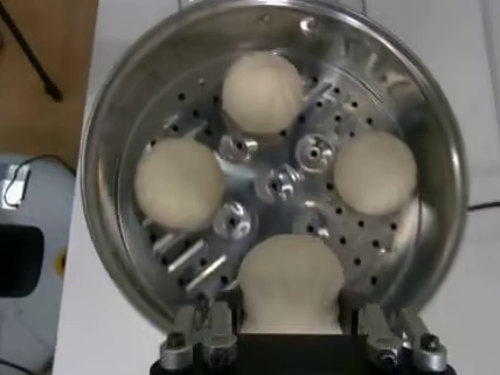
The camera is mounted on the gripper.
Looking at the picture, what's the actual width of the others? A rough figure will do.
Answer: 7 cm
How long would a straight line from the others at pixel (180,183) to the steamer at pixel (111,97) be? A rough figure will do.
Answer: 8 cm
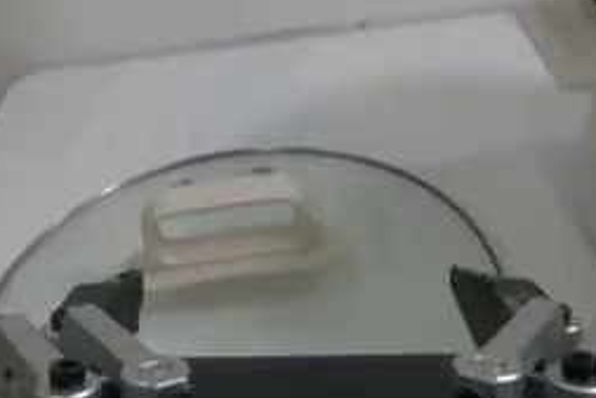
Looking at the picture, what's the actual width of the cream handle? A rough figure will do.
Answer: 5 cm
